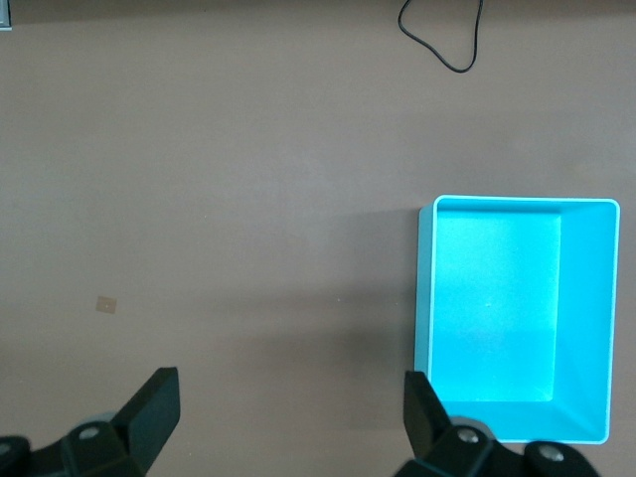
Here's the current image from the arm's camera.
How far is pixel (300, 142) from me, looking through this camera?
58.0 centimeters.
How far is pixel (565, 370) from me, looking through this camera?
56.6 centimeters.
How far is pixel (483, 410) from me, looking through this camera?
56.4 centimeters.
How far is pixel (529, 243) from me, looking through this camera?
58.7 centimeters.
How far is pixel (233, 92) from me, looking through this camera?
57.6 centimeters.
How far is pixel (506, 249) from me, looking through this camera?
58.7 centimeters.
